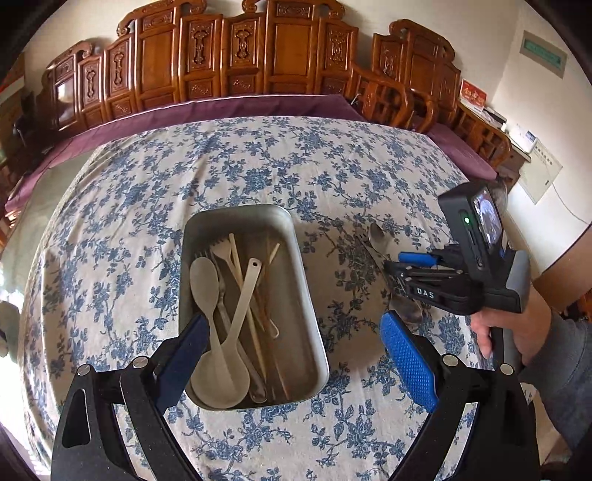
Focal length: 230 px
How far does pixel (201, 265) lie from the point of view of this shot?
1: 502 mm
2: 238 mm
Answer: 2
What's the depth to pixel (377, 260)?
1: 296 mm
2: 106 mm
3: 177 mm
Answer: 1
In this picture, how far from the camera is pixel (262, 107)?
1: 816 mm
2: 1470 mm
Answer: 1
